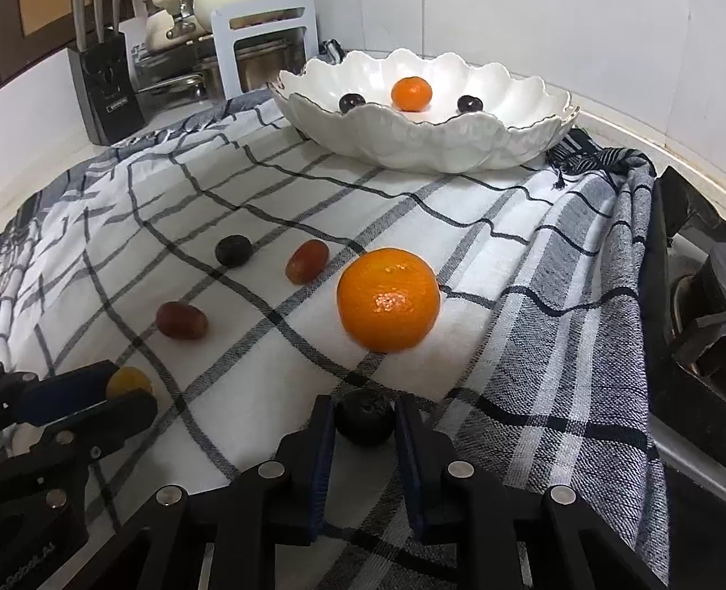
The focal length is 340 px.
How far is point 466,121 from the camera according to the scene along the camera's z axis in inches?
6.94

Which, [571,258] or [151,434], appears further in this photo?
[571,258]

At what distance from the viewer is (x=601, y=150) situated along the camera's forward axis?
0.834 feet

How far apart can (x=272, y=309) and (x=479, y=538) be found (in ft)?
0.471

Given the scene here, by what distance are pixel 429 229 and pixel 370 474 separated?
0.146 m

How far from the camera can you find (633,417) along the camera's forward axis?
8.4cm

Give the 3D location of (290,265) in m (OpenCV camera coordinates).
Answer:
(-0.039, -0.016, 0.180)

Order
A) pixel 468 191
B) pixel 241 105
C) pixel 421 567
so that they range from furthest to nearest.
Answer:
pixel 241 105
pixel 468 191
pixel 421 567

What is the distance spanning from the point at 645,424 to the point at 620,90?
1.254 ft

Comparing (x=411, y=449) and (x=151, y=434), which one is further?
(x=151, y=434)

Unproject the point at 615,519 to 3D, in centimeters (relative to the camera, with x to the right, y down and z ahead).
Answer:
(8.2, 7.1, 7.0)

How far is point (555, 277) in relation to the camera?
0.536ft

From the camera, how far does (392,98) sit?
13.49 inches

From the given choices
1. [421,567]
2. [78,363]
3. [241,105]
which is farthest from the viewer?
[241,105]

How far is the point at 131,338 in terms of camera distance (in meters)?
0.161

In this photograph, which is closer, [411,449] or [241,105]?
[411,449]

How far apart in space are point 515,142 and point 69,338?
12.64 inches

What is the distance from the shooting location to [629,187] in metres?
0.193

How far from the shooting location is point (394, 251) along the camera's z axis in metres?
0.147

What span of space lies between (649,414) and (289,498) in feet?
0.391

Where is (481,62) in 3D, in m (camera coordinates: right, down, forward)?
(0.152, -0.303, 0.352)

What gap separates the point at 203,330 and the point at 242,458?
6.8 centimetres

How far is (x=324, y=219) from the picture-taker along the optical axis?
221 millimetres
